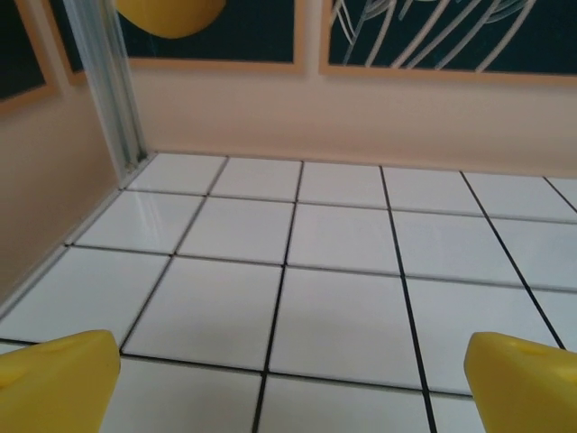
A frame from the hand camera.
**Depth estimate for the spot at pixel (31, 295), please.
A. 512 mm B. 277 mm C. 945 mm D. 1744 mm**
B

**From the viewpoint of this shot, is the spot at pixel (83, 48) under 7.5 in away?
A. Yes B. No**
B

